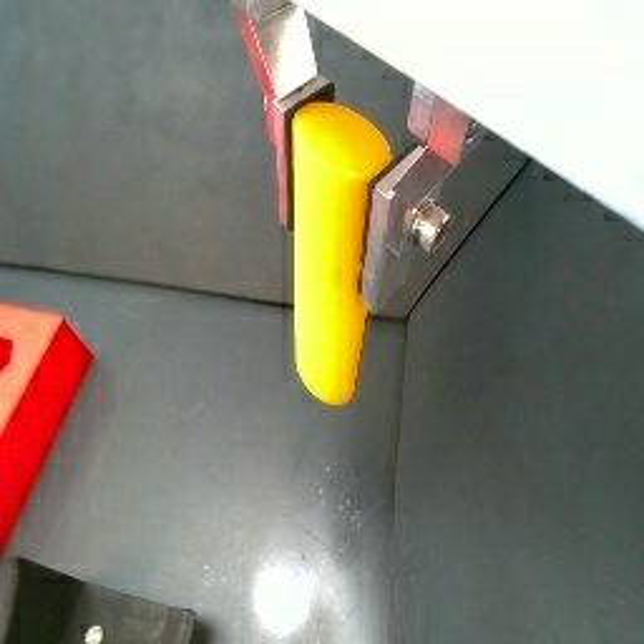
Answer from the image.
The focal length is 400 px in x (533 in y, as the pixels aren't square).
(1) Of point x=378, y=149 and point x=418, y=461, which is a longer way from the camera? Reply in plain English.
Solution: Point x=418, y=461 lies farther out.
(2) does point x=149, y=54 sit closer to the lens than point x=313, y=511 does
(yes/no)
Solution: No
(3) Taking depth into account, what's the distance between point x=418, y=461 and point x=378, y=149? Reply in plain English.
Solution: Somewhere around 202 mm.
(4) Point x=172, y=594 to point x=295, y=406, how far? Reply in plain English.
Solution: About 139 mm.
(5) Depth of point x=597, y=521 from the viewer? Reply in plain English.
Solution: The depth is 182 mm.
